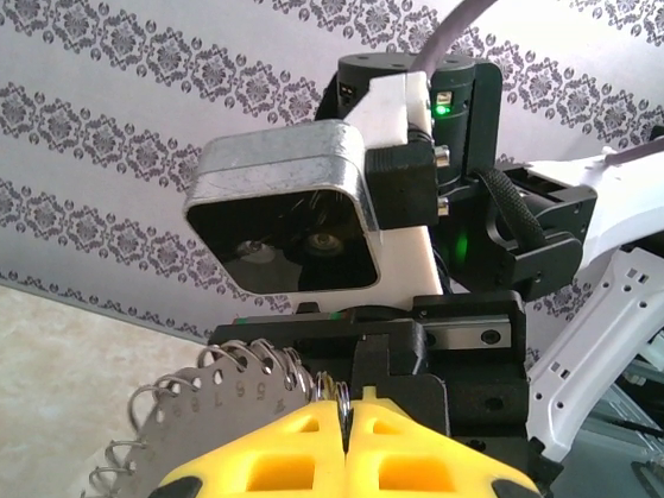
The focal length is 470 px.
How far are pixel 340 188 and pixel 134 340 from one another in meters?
0.576

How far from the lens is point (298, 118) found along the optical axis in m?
0.638

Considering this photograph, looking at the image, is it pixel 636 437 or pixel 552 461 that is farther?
pixel 636 437

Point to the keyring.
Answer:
(209,415)

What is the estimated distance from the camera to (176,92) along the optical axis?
62.8cm

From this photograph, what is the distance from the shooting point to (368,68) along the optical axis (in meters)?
0.177

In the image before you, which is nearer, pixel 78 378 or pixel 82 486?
pixel 82 486

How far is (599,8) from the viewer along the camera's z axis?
60.5 cm

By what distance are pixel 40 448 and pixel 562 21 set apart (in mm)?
761

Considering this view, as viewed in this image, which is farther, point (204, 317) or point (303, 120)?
point (204, 317)

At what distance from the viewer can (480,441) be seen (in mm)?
154

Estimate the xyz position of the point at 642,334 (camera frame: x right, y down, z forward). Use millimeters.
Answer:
(261, 72, 382)

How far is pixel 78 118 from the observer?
639mm

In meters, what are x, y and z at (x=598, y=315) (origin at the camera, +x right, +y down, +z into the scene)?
(0.233, 0.058, 0.399)

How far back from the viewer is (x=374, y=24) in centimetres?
60.3

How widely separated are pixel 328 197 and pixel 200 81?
0.590 metres

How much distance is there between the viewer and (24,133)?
2.115 ft

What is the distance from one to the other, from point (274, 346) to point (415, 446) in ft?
0.266
